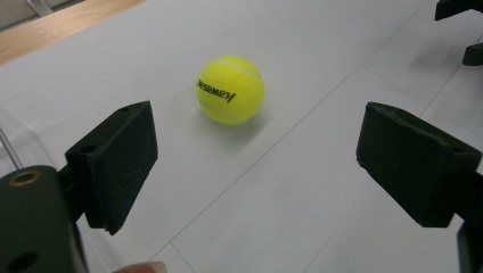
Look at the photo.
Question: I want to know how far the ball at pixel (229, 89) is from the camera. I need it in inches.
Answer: 8.4 inches

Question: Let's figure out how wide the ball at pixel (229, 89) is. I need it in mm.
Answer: 63 millimetres

